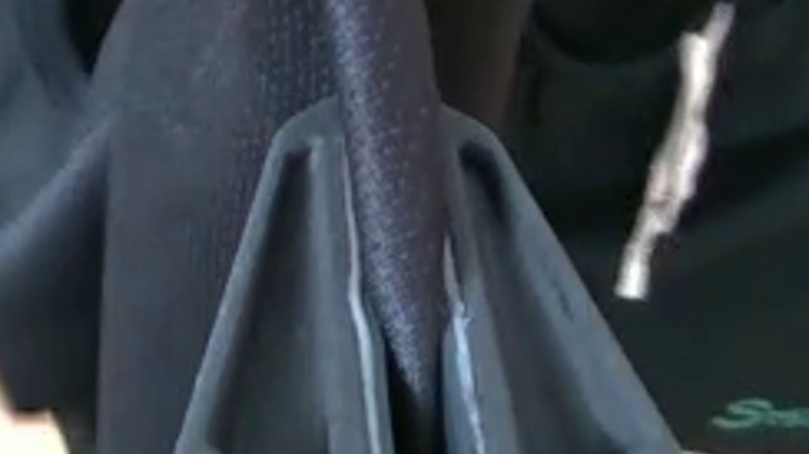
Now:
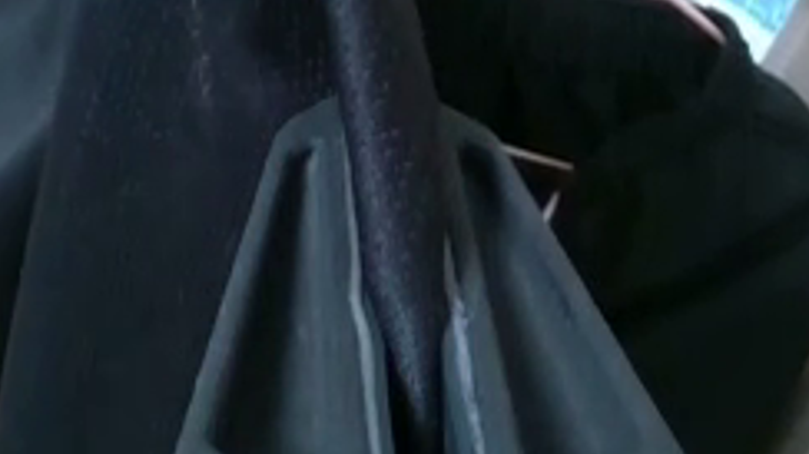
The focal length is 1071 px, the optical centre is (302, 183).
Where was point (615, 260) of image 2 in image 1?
[804, 78]
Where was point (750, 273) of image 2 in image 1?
out of view
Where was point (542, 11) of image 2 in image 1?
out of view
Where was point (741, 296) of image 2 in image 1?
out of view
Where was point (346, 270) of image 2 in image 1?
on the gripper
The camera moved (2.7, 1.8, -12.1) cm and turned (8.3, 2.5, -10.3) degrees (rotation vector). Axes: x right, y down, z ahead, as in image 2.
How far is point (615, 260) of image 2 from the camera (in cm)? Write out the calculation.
Same point in image 1: (804, 78)
Lens distortion: small
With the camera's turn undone = (804, 78) rotated by (-8.3, -2.5, 10.3) degrees = (746, 319)
Disparity in x = 746 - 615 = 131 px
Pixels from centre = 746 - 302 = 444 px
Depth = (focal length * move right - pixels from centre * move ahead) / disparity = (1071 * 2.7 - 444 * (-12.1)) / 131 = (2891.7 - (-5372.4)) / 131 = 8264.1 / 131 = 63.1 cm
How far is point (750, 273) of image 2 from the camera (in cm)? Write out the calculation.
Same point in image 1: out of view, so can't triangulate
Depth by eye ≈ 60.7 cm
